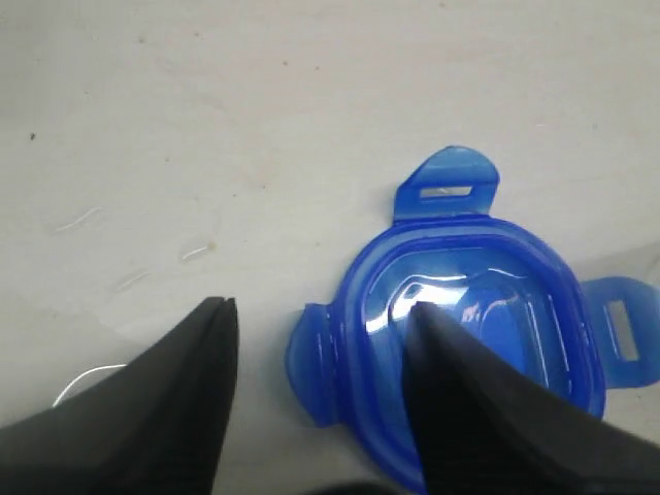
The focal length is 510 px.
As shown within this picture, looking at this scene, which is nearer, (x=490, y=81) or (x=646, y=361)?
(x=646, y=361)

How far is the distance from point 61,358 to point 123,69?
0.097 metres

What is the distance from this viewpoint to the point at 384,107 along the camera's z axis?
0.609ft

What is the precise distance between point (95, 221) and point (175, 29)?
0.076 metres

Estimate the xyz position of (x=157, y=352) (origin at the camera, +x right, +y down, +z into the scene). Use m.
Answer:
(-0.031, 0.023, 0.093)

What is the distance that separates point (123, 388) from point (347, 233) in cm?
10.0

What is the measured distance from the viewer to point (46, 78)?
0.564ft

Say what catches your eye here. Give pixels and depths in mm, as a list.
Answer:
- blue lid [506,331]: 164 mm

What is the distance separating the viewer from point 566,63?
0.202 meters

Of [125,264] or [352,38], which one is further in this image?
[352,38]

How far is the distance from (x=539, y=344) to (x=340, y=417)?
68 mm

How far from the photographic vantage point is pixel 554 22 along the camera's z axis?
207 millimetres

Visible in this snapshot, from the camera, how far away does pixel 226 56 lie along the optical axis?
0.602 feet

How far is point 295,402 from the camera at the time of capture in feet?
0.496

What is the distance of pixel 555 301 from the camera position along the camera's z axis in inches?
6.50

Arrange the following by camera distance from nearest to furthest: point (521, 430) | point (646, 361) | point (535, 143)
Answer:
point (521, 430) < point (646, 361) < point (535, 143)

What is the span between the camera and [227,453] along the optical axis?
0.145 m

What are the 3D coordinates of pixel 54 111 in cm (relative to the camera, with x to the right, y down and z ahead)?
(-9.0, -3.7, 16.8)
